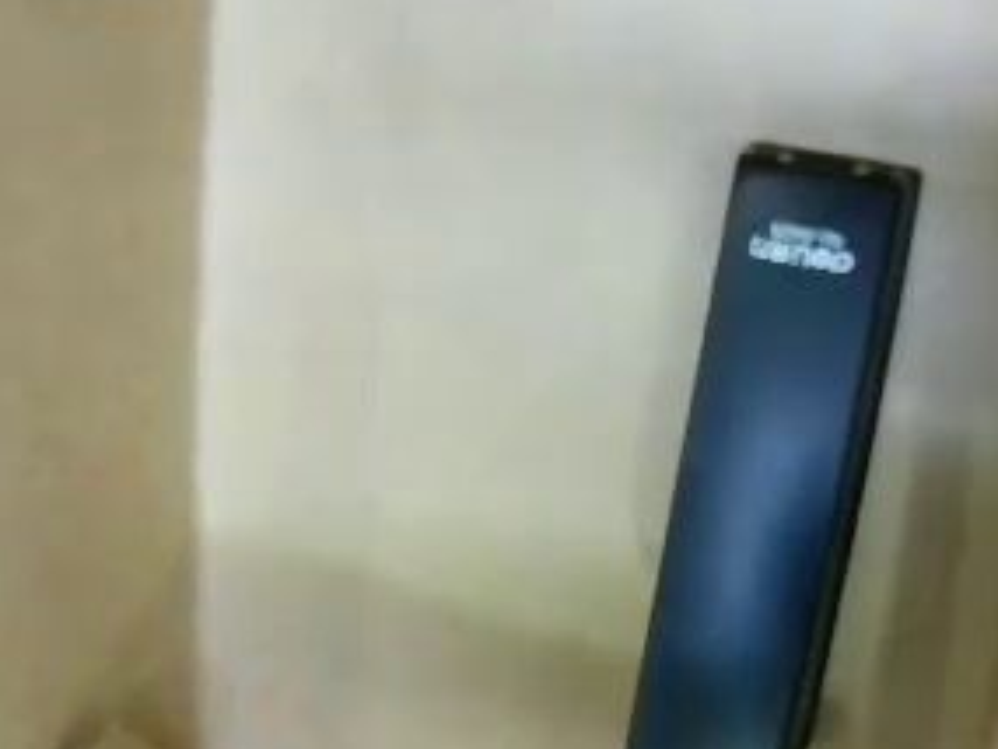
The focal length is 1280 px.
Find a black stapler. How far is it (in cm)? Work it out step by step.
Position in the image: (772, 495)
Endpoints: (676, 472), (858, 506)
Size in the image = √((858 − 676)² + (506 − 472)²) = 185 px
Physical size ≈ 3.1 cm
Depth = focal length × physical size ÷ size in the image = 1280 × 3.1 ÷ 185 = 21.4 cm
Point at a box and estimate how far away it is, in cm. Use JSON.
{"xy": [82, 530], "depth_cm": 24.8}
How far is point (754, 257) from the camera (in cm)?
20.2
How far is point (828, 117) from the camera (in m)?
0.22
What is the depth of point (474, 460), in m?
0.26
